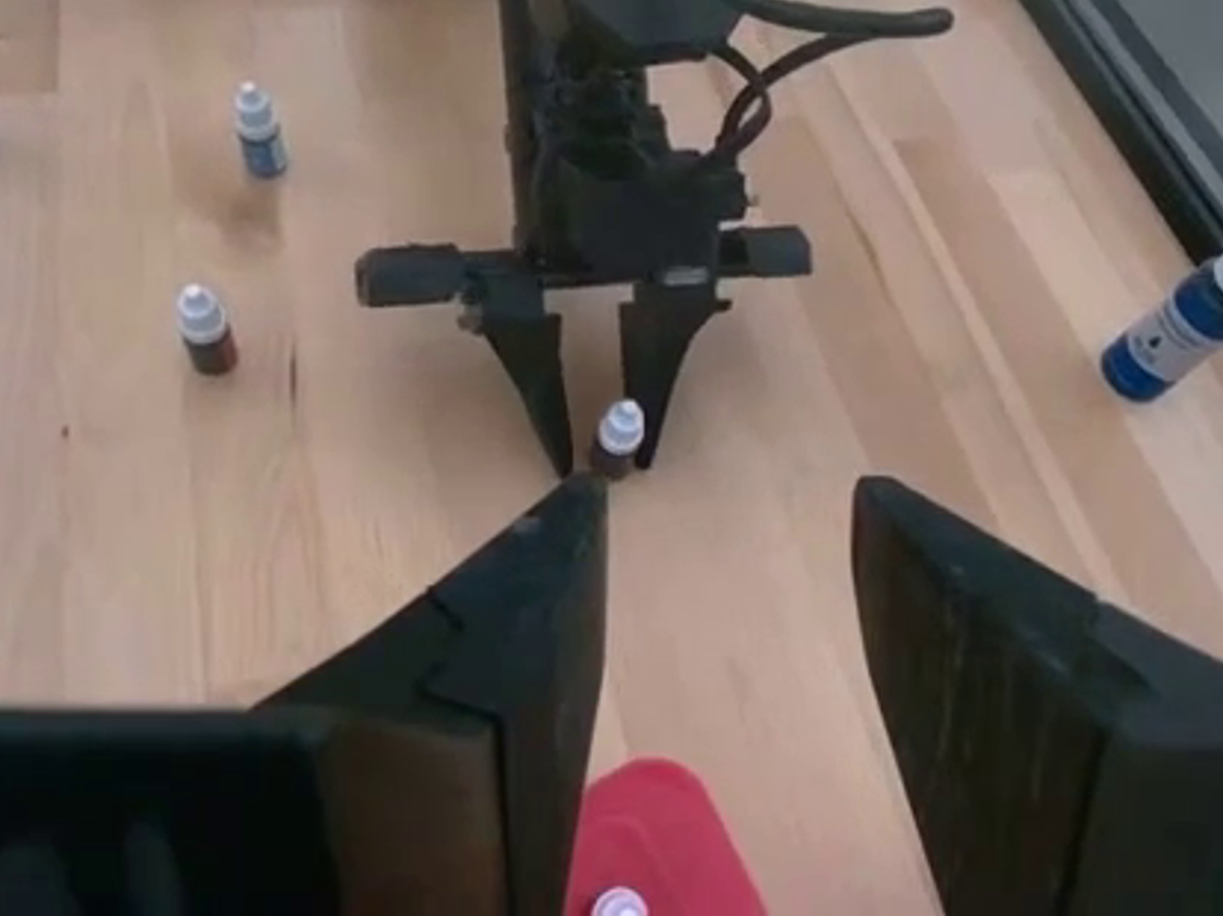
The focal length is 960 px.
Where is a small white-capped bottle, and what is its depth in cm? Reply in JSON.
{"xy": [261, 134], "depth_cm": 43.5}
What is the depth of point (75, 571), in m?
0.35
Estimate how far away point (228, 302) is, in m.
0.42
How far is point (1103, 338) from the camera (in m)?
0.50
